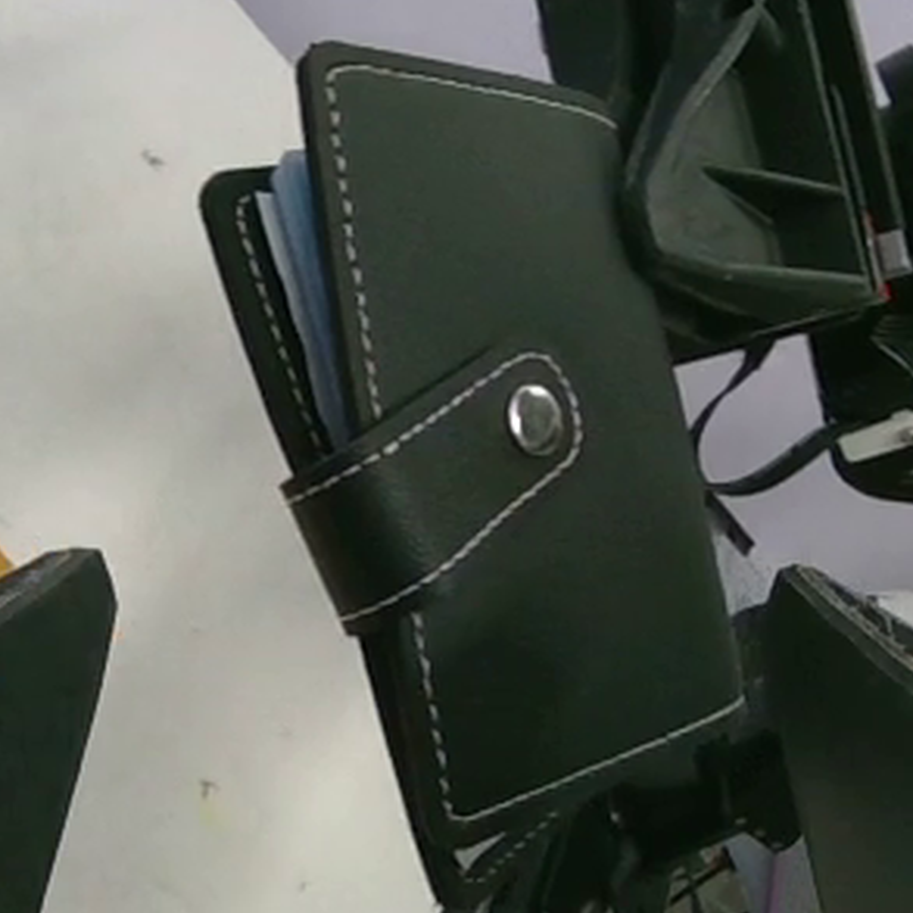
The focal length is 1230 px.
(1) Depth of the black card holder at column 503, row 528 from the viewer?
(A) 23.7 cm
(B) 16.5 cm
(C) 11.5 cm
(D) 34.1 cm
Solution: B
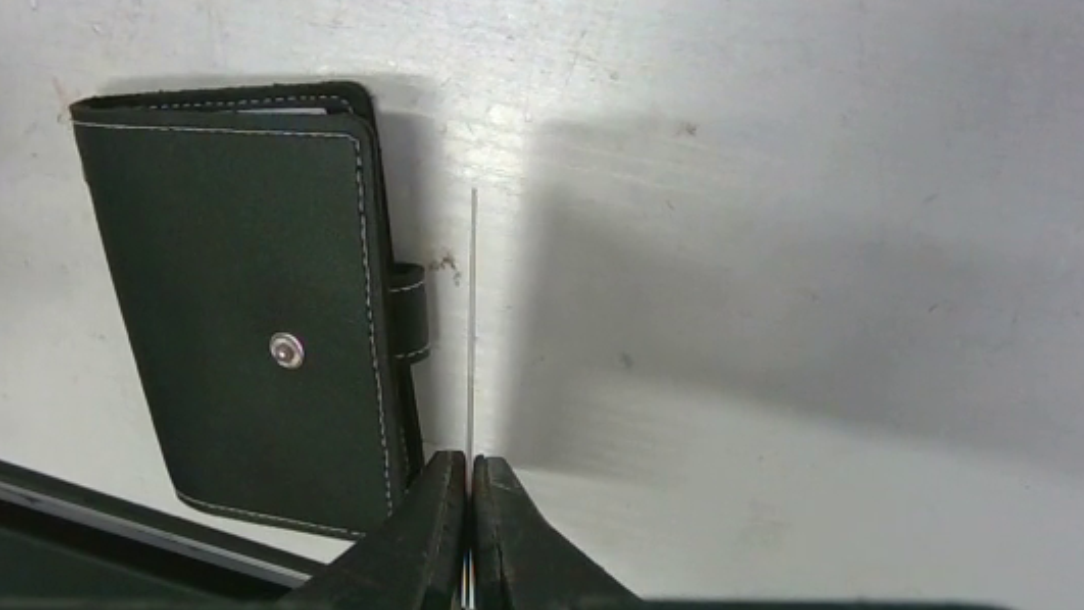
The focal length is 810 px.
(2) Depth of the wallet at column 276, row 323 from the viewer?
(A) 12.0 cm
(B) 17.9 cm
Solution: B
